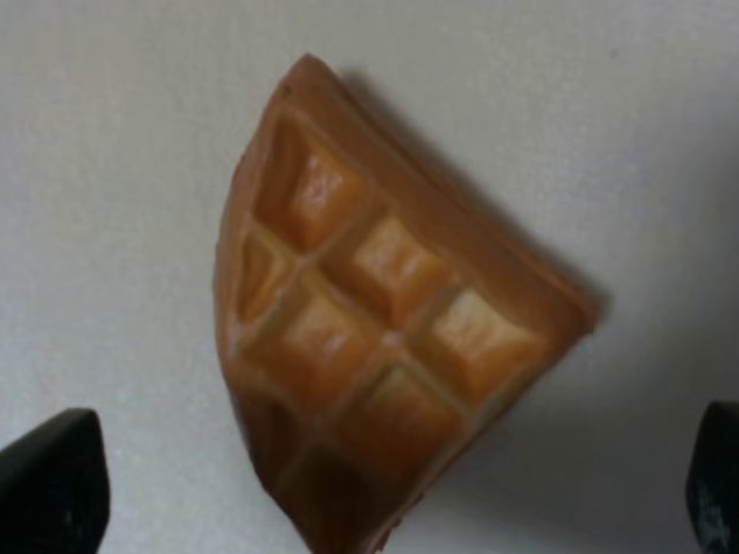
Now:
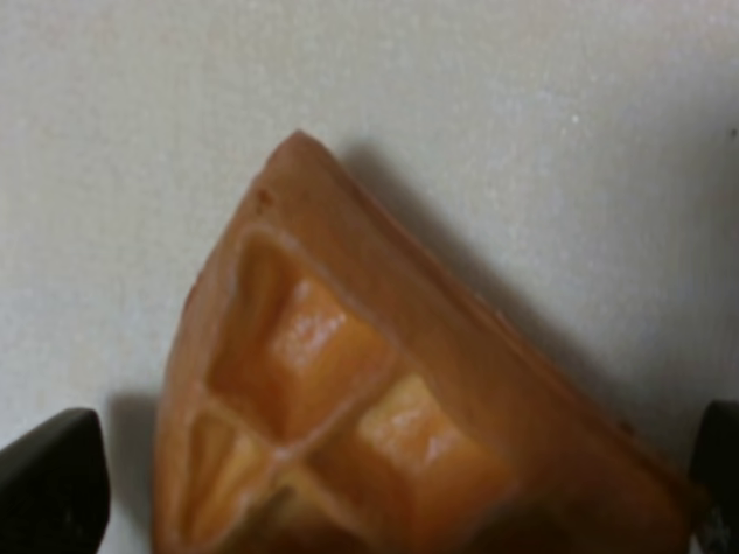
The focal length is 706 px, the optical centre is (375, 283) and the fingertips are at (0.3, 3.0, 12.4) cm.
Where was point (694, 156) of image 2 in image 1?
[587, 72]
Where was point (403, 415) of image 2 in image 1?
[384, 248]
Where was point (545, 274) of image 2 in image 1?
[486, 162]
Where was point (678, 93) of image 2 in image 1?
[574, 28]
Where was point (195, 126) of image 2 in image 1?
[233, 56]
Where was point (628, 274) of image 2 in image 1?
[545, 160]
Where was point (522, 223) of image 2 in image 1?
[467, 126]
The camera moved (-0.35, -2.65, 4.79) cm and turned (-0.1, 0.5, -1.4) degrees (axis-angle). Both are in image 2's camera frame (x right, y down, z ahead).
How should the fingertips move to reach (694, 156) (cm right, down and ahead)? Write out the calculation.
Match in image 1: (587, 72)
Lens distortion: small
Corrected for the turn = (587, 72) rotated by (0.1, -0.5, 1.4) degrees = (585, 76)
Disparity in x = 585 - 694 = -109 px
Pixels from centre = 585 - 375 = 210 px
Depth = (focal length * move right - pixels from centre * move ahead) / disparity = (706 * (-0.35) - 210 * 4.79) / (-109) = (-247.1 - 1005.9) / (-109) = -1253 / (-109) = 11.5 cm
Right of the camera = (x - centre x) * depth / focal length = (694 - 375) * 11.5 / 706 = 5.2 cm
Down from the camera = (y - centre y) * depth / focal length = (156 - 283) * 11.5 / 706 = -2.1 cm
From the fingertips = (right, down, depth) - fingertips = (5.2, -2.1, 11.5) - (0.3, 3.0, 12.4) = (4.9, -5.1, -0.9) cm
Between the fingers? no
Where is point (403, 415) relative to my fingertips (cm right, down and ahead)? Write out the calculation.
Match in image 1: (384, 248)
Lens distortion: small
Corrected for the turn = (384, 248) rotated by (0.1, -0.5, 1.4) degrees = (379, 247)
Disparity in y = 247 - 415 = -168 px
Pixels from centre = 247 - 283 = -36 px
Depth = (focal length * move down - pixels from centre * move ahead) / disparity = (706 * (-2.65) - (-36) * 4.79) / (-168) = (-1870.9 - (-172.44)) / (-168) = -1698.46 / (-168) = 10.1 cm
Right of the camera = (x - centre x) * depth / focal length = (403 - 375) * 10.1 / 706 = 0.4 cm
Down from the camera = (y - centre y) * depth / focal length = (415 - 283) * 10.1 / 706 = 1.9 cm
From the fingertips = (right, down, depth) - fingertips = (0.4, 1.9, 10.1) - (0.3, 3.0, 12.4) = (0.1, -1.1, -2.3) cm
Between the fingers? no
